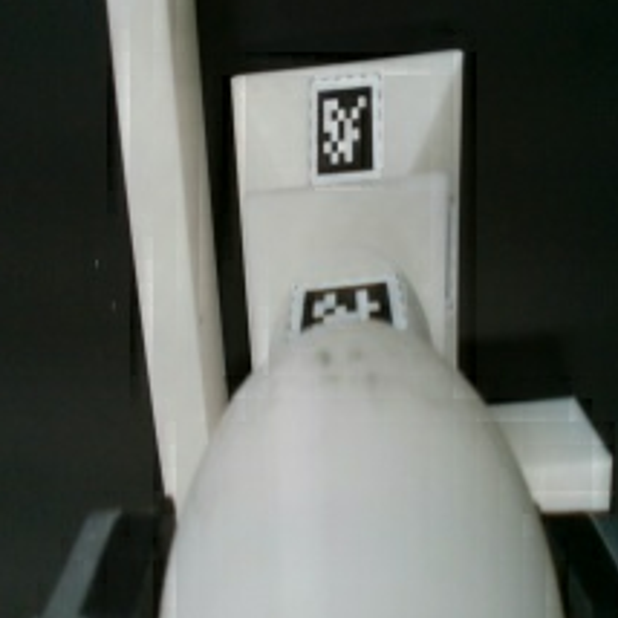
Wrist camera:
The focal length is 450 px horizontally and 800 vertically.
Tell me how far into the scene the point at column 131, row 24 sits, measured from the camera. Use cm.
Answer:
15.9 centimeters
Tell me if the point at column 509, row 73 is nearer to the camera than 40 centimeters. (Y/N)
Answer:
Y
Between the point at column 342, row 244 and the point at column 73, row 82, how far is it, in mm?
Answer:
130 millimeters
